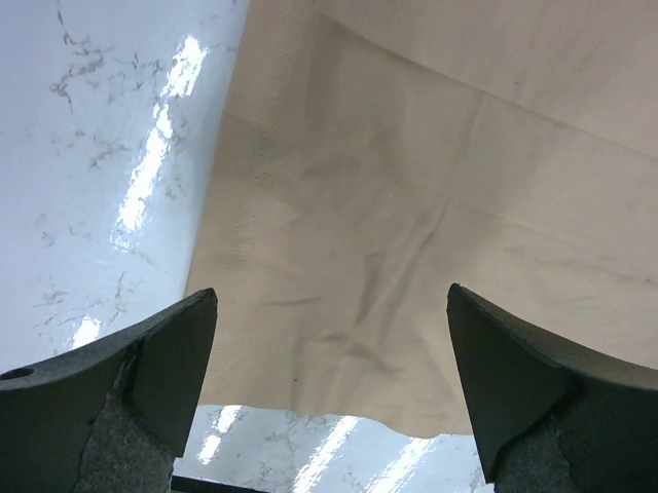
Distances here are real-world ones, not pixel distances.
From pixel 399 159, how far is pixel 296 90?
0.057 m

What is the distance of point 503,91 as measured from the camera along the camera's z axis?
0.186 metres

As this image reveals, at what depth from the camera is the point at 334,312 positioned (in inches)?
8.67

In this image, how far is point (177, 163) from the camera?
0.173m

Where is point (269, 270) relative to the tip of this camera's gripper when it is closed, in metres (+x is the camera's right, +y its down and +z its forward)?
(-0.031, -0.007, 0.053)

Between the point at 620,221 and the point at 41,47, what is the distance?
0.957 ft

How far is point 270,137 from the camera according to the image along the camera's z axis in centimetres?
17.5

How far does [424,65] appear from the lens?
0.174 m

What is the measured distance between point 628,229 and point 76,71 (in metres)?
0.289

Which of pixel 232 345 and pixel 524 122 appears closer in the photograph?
pixel 524 122

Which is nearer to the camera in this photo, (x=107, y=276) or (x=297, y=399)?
(x=107, y=276)

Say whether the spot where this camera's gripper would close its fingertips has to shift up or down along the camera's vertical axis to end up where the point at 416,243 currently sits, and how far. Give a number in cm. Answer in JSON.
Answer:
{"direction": "up", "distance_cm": 2.1}

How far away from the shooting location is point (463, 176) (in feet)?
0.657

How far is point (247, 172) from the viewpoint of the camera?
180mm

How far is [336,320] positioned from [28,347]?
155 mm

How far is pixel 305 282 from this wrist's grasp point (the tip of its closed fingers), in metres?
0.061

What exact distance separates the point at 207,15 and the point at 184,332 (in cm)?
11.9

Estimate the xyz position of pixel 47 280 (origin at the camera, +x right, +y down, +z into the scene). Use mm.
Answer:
(-132, 15, 184)

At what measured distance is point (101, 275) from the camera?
18.8 cm

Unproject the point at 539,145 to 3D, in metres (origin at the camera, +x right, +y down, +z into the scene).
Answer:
(0.103, -0.052, 0.201)

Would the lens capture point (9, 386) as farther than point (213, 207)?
No

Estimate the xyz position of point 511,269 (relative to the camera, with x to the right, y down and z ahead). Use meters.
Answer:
(0.101, 0.012, 0.230)

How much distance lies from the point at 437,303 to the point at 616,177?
0.390ft

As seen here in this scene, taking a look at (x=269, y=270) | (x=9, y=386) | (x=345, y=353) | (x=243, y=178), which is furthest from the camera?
(x=345, y=353)

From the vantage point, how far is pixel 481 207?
210 millimetres

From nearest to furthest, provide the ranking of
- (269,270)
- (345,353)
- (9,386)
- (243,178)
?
(9,386)
(243,178)
(269,270)
(345,353)

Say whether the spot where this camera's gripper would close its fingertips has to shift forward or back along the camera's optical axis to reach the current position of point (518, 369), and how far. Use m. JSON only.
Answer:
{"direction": "back", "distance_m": 0.057}
